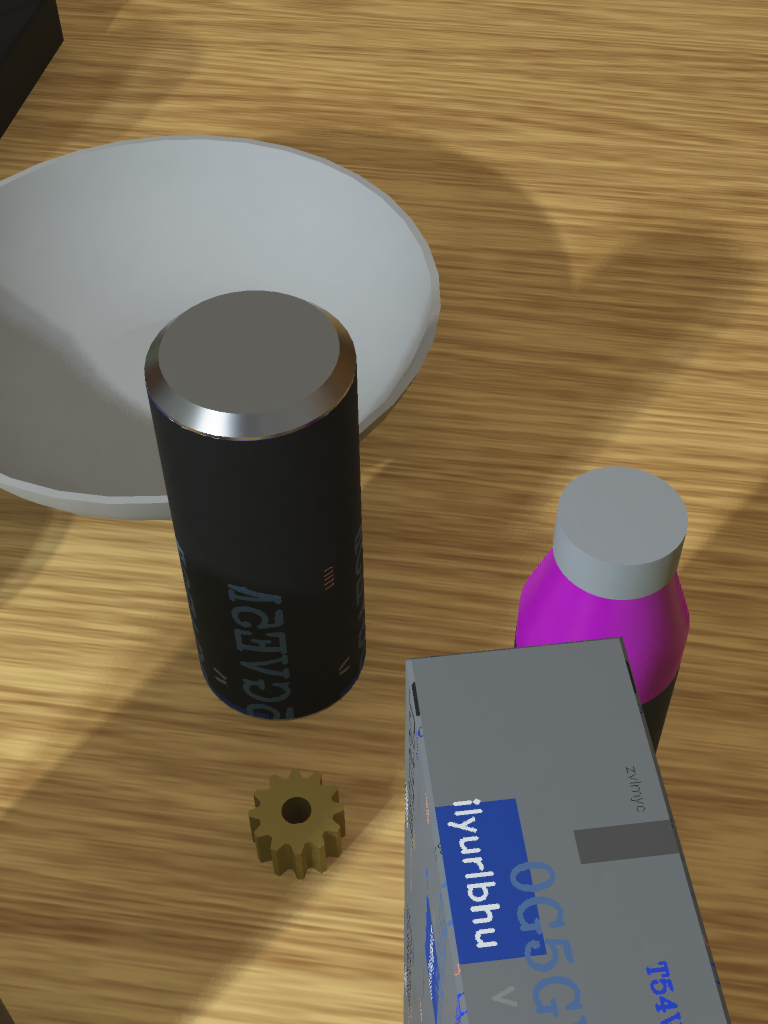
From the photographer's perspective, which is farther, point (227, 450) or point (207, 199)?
point (207, 199)

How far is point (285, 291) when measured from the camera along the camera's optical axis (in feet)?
1.780

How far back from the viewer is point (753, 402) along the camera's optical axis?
515 mm

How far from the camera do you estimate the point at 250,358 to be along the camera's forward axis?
337 millimetres

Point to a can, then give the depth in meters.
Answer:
(265, 496), 0.341 meters

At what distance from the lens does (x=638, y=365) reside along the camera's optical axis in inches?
20.80

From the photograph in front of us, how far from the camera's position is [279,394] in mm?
329

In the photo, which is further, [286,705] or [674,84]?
[674,84]

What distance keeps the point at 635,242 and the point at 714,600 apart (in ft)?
0.619

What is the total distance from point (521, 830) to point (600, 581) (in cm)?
12.5

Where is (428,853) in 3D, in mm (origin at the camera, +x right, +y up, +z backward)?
(7, -51, -206)

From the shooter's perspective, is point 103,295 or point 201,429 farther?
point 103,295

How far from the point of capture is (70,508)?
1.405 feet

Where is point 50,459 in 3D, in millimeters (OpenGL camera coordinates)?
(-119, 19, -488)

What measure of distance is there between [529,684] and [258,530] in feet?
0.500

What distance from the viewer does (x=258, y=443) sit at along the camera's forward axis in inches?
12.86

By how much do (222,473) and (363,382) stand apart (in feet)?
0.561

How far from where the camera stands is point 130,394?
20.26 inches
